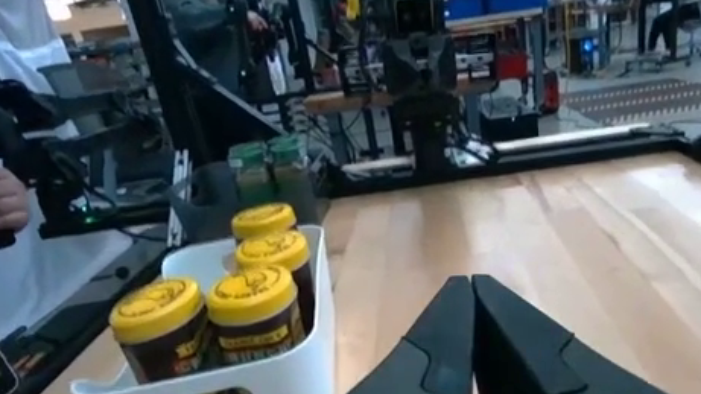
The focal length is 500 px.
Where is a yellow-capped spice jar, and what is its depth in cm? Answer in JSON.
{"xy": [158, 317], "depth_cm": 27.0}
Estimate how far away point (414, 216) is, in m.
0.62
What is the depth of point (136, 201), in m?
0.80
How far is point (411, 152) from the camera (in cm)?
77.0
